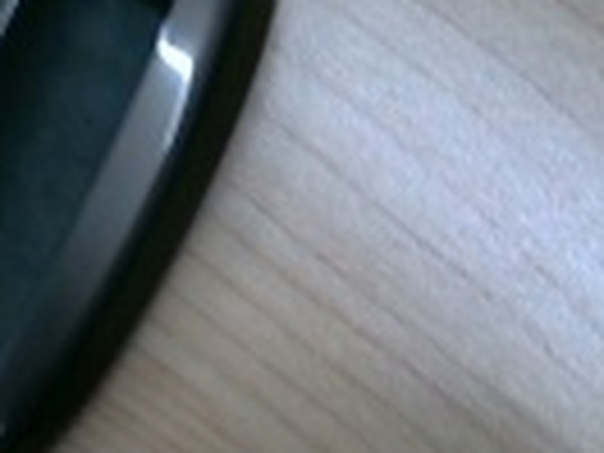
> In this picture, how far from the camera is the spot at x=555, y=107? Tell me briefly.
From the lens, the spot at x=555, y=107 is about 0.141 metres away.
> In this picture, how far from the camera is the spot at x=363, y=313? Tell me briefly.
From the lens, the spot at x=363, y=313 is about 0.136 metres away.
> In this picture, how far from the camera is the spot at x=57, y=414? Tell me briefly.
From the lens, the spot at x=57, y=414 is about 0.120 metres away.
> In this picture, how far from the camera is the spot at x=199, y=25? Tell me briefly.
From the lens, the spot at x=199, y=25 is about 0.124 metres away.
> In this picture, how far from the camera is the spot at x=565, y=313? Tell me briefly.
From the lens, the spot at x=565, y=313 is about 0.137 metres away.
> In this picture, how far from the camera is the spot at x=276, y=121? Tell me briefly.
From the lens, the spot at x=276, y=121 is about 0.140 metres away.
